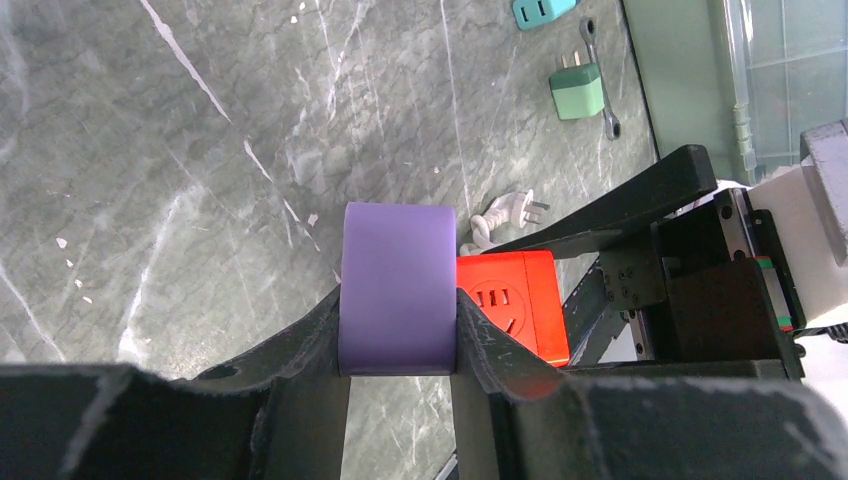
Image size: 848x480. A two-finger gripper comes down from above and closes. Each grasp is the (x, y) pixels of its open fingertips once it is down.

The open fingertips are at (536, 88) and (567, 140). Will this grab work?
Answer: No

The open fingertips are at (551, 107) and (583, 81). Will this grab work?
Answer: Yes

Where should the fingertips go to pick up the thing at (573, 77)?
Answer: [[556, 57], [577, 127]]

